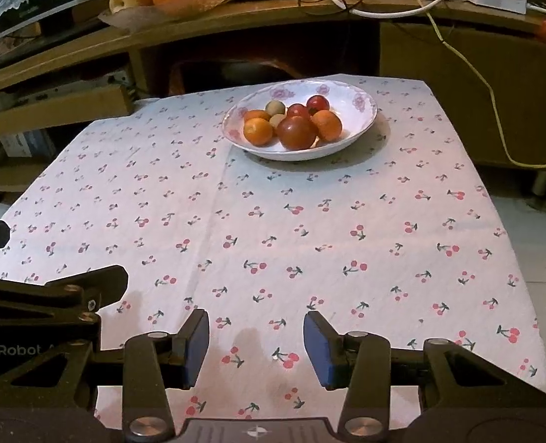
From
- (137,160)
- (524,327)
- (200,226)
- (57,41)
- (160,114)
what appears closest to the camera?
(524,327)

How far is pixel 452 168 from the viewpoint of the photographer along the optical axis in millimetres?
351

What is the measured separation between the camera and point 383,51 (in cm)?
51.1

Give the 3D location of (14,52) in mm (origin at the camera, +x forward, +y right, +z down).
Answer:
(769, -723, -485)

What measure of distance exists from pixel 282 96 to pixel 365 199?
0.723ft

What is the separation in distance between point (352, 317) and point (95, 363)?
0.663ft

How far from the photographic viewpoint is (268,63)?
1.882 feet

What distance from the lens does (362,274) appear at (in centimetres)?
27.4

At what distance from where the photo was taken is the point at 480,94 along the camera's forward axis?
50.3 cm

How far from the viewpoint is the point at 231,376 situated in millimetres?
229

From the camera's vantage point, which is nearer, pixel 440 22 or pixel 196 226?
pixel 196 226

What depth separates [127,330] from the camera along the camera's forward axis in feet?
0.876

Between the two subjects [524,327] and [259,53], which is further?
[259,53]

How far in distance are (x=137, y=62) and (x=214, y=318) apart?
19.53 inches

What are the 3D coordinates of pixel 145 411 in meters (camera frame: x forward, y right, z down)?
(0.058, -0.023, 0.035)

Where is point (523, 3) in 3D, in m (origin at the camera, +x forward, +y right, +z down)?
(0.469, 0.464, -0.403)

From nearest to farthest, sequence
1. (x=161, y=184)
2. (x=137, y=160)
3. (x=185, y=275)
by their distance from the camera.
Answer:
(x=185, y=275)
(x=161, y=184)
(x=137, y=160)

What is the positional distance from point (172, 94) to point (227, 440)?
65.3 centimetres

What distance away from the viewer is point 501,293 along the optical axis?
0.235m

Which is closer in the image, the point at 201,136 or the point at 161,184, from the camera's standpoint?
the point at 161,184

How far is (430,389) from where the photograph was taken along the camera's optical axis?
6.9 cm

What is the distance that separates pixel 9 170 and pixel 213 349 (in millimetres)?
918

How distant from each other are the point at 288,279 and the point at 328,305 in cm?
4.0
